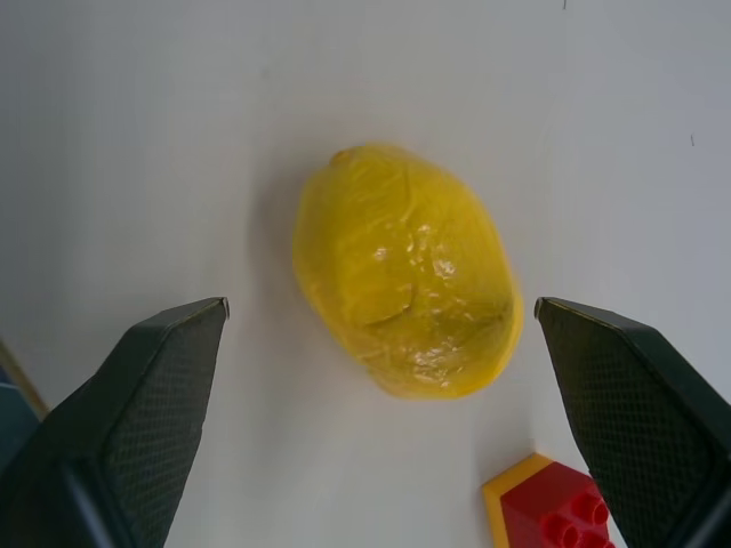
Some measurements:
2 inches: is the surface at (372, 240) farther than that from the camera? Yep
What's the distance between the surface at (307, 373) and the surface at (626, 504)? Estimated: 3.3 inches.
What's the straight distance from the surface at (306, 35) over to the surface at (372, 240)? About 3.1 inches.
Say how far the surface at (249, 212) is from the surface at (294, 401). My estimate is 2.2 inches.
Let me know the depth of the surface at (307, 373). 5.2 inches or so.
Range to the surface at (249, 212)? 4.9 inches.
